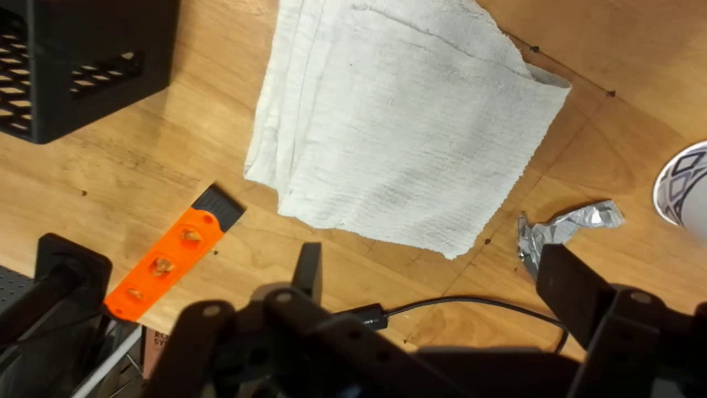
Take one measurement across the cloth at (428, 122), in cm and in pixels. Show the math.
Real size ≈ 22.6 cm
Edges: (262, 84), (536, 147)
Apparent size = √((536 - 262)² + (147 - 84)²) = 281 px
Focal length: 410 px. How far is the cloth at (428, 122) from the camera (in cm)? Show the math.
Depth = focal length × real size / apparent size = 410 × 22.6 / 281 = 33.0 cm
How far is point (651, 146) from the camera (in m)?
0.314
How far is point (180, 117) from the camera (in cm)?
35.3
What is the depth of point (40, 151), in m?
0.387
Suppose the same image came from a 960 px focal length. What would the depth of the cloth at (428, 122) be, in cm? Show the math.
Depth = focal length × real size / apparent size = 960 × 22.6 / 281 = 77.2 cm
